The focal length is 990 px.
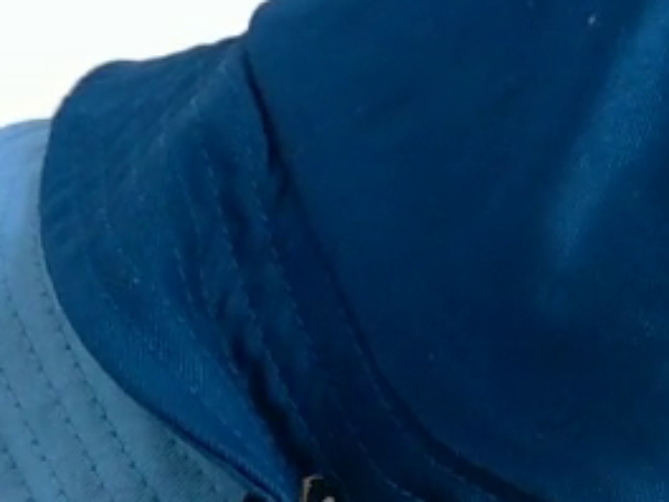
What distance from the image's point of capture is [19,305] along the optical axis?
0.512 feet

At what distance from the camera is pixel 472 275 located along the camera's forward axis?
0.498 ft

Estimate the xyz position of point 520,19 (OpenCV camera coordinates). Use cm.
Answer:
(2.9, -3.5, 16.0)

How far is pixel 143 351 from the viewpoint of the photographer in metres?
0.14

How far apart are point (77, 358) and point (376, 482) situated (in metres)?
0.05

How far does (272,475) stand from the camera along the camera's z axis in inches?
5.37

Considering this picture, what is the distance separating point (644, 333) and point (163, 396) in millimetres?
73

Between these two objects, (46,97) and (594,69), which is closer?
(594,69)

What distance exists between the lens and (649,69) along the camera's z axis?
15.4cm

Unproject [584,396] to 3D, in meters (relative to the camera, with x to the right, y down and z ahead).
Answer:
(0.038, 0.022, 0.151)

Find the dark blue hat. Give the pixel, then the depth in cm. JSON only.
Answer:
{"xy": [619, 277], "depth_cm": 15.2}

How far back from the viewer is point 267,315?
15.1 centimetres

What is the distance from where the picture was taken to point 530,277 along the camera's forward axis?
0.15 metres

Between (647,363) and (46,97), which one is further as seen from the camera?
(46,97)

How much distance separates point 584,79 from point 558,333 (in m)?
0.04

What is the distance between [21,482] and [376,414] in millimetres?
55

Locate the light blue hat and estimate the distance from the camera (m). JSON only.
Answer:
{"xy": [21, 384], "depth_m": 0.150}

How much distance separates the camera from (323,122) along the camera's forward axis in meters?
0.16

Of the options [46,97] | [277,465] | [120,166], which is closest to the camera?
[277,465]
